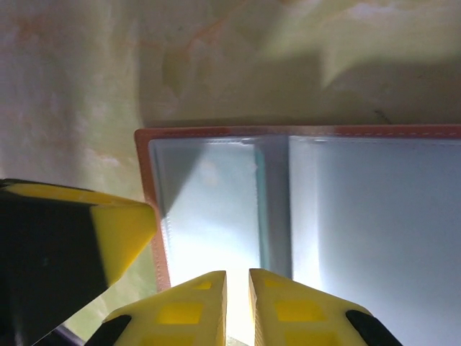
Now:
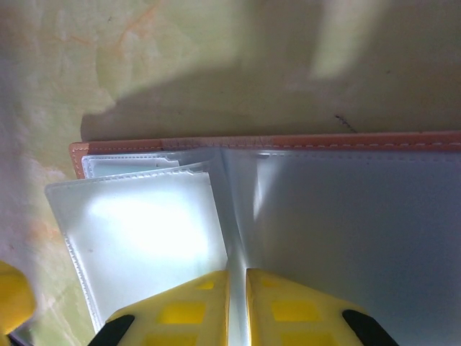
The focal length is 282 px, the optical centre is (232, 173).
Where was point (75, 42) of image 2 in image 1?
[145, 46]
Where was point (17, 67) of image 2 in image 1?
[85, 67]
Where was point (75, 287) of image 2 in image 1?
hidden
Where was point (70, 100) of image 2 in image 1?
[133, 96]
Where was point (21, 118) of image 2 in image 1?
[81, 111]
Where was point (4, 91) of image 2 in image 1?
[68, 88]
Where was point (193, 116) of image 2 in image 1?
[249, 110]
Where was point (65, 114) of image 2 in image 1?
[126, 108]
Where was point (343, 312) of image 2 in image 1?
on the gripper
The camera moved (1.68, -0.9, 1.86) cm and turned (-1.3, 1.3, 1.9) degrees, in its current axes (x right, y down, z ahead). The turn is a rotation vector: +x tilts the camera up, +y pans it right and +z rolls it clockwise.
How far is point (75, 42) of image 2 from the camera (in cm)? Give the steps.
Match in image 1: (145, 46)
Lens distortion: small
With the camera's turn undone = (145, 46) rotated by (1.3, -1.3, -1.9) degrees = (133, 40)
Disparity in x = 133 − 75 = 58 px
Pixels from centre = 133 − 232 = -99 px
Depth = (focal length × move right − pixels from centre × move ahead) ÷ disparity = (282 × 1.68 − (-99) × 1.86) ÷ 58 = (473.76 − (-184.14)) ÷ 58 = 657.9 ÷ 58 = 11.3 cm
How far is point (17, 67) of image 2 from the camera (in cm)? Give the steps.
Match in image 1: (85, 67)
Lens distortion: small
With the camera's turn undone = (85, 67) rotated by (1.3, -1.3, -1.9) degrees = (72, 63)
Disparity in x = 72 − 17 = 55 px
Pixels from centre = 72 − 232 = -160 px
Depth = (focal length × move right − pixels from centre × move ahead) ÷ disparity = (282 × 1.68 − (-160) × 1.86) ÷ 55 = (473.76 − (-297.6)) ÷ 55 = 771.36 ÷ 55 = 14.0 cm
